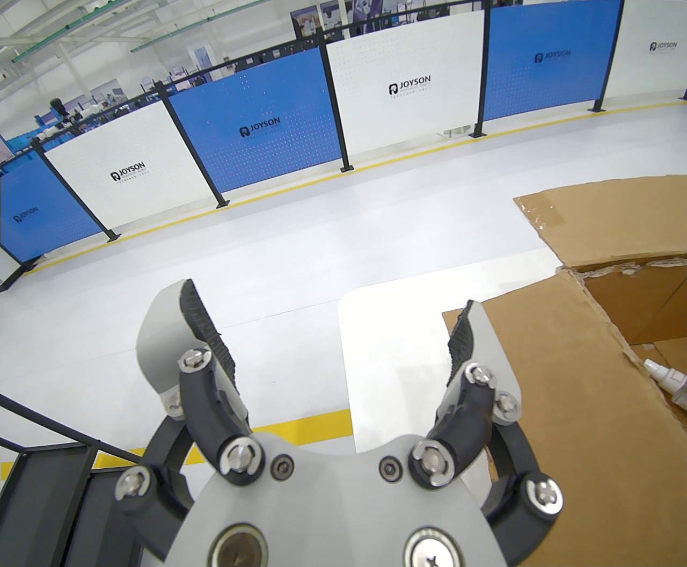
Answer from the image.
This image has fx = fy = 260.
Q: How long is the fence panels located at column 252, row 135 at its longest point? I need it in feet.
A: About 4.6 ft
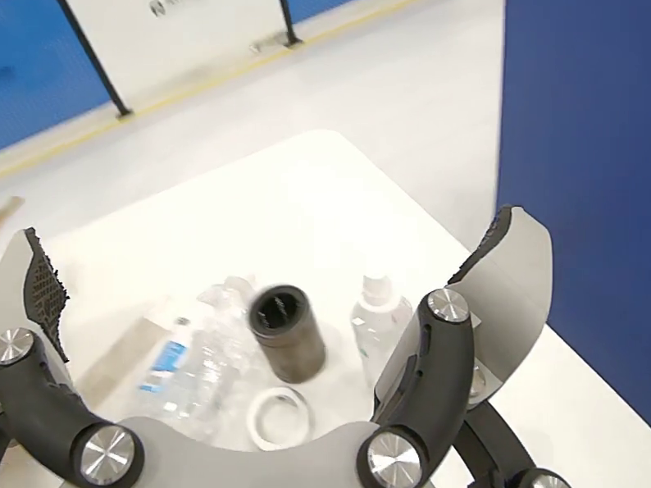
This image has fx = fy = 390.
Q: How long is the dark stubby cylinder located at column 289, row 337 at its longest point? I need it in feet.
A: About 0.3 ft
